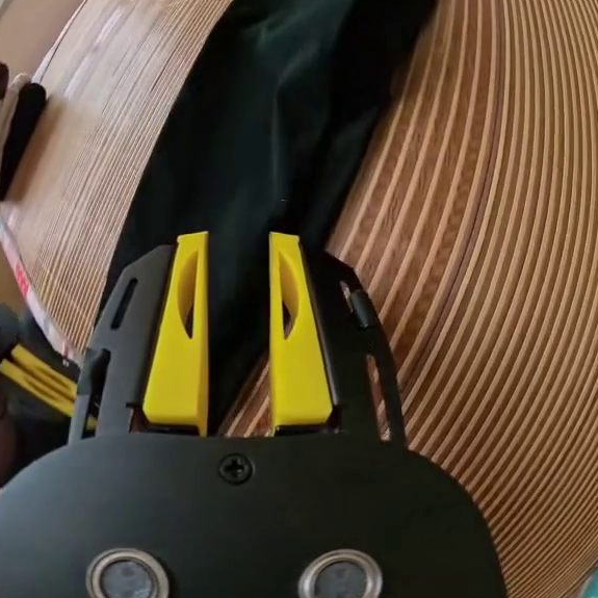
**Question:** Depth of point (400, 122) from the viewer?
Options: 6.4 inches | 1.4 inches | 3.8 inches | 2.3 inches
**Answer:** 6.4 inches

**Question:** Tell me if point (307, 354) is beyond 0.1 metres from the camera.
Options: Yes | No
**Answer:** No

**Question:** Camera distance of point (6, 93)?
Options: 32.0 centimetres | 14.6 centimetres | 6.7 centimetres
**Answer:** 32.0 centimetres

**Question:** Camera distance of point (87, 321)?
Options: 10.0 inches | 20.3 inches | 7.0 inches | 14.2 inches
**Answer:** 10.0 inches

